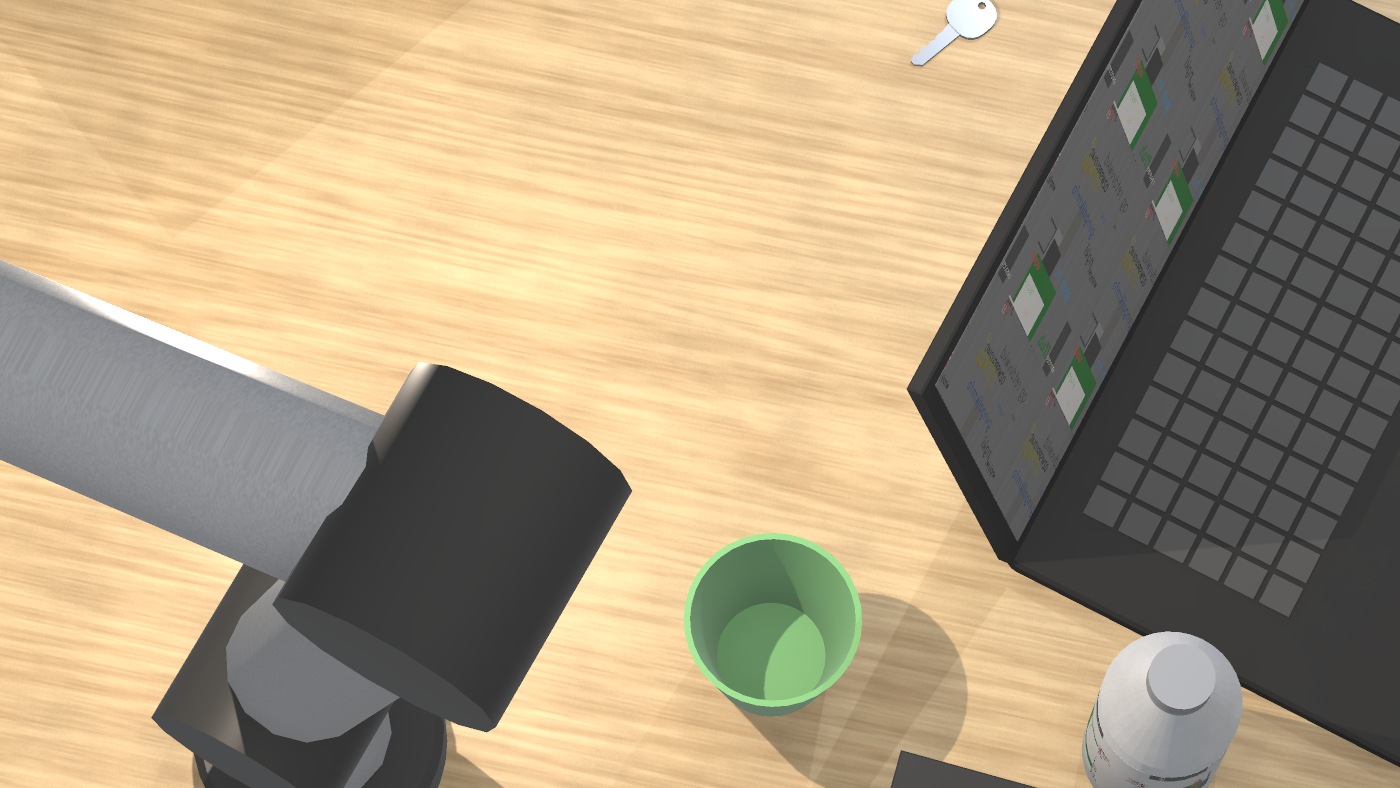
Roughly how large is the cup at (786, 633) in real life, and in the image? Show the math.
Physical span: about 8.6 cm
Endpoints: (711, 557), (834, 681)
Span in pixels = sqrt((834 - 711)^2 + (681 - 557)^2) = 175 px
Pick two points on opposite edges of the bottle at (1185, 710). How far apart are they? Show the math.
Physical span: about 6.8 cm
Endpoints: (1092, 710), (1241, 710)
Span in pixels = 1241 - 1092 = 149 px
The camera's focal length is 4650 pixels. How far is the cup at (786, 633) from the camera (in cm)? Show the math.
Distance from the camera = focal length * physical span / span in pixels = 4650 * 8.6 / 175 = 228.5 cm
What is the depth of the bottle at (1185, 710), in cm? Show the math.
Distance from the camera = focal length * physical span / span in pixels = 4650 * 6.8 / 149 = 212.2 cm
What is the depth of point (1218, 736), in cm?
211.4
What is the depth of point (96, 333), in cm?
169.5
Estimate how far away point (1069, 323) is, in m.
2.198
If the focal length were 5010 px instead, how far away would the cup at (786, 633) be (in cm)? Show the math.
Distance from the camera = focal length * physical span / span in pixels = 5010 * 8.6 / 175 = 246.2 cm
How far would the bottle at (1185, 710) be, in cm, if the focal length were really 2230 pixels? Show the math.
Distance from the camera = focal length * physical span / span in pixels = 2230 * 6.8 / 149 = 101.8 cm
